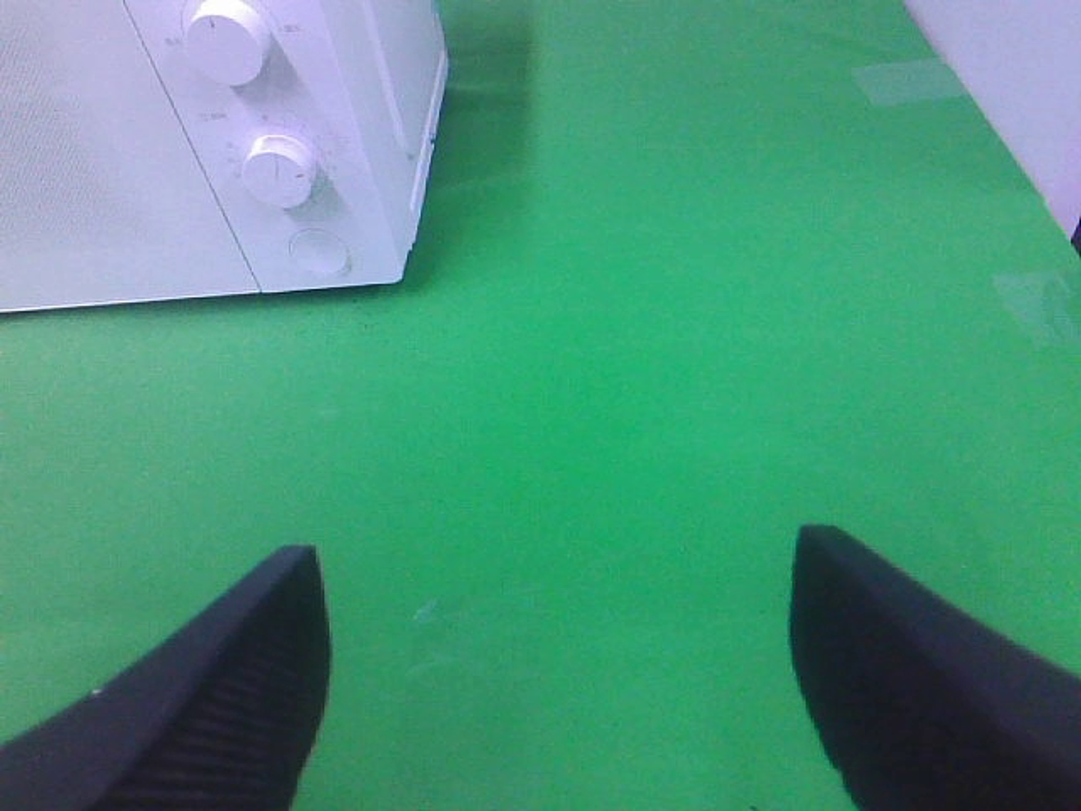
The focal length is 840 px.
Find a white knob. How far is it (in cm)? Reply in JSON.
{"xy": [279, 173], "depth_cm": 45.3}
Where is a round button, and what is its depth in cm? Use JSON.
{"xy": [316, 252], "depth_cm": 51.4}
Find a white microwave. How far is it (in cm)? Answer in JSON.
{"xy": [200, 147], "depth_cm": 46.1}
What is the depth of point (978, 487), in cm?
41.1
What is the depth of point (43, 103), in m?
0.443
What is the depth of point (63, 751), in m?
0.071
